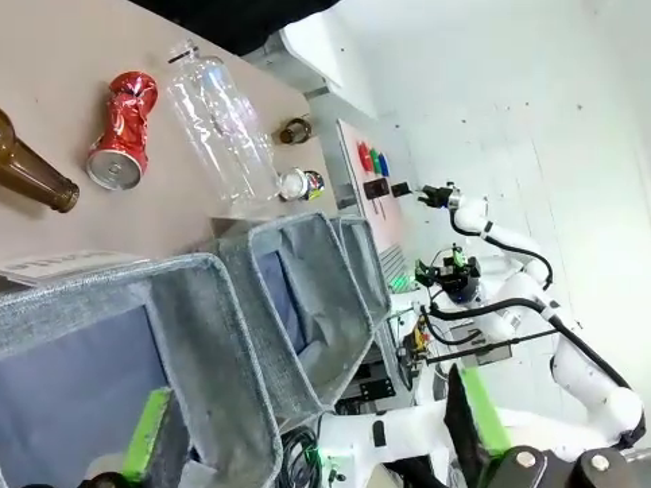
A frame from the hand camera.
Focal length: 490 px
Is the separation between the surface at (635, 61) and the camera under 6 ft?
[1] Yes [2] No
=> 2
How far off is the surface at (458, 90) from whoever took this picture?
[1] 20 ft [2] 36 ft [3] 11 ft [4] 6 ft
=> 3
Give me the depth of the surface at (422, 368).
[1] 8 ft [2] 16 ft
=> 1
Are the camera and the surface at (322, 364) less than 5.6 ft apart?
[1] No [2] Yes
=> 2
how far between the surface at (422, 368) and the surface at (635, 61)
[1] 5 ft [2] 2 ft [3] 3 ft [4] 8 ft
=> 4
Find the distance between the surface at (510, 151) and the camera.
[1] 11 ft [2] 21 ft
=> 1
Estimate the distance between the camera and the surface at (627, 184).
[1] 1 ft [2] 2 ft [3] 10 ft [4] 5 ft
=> 3
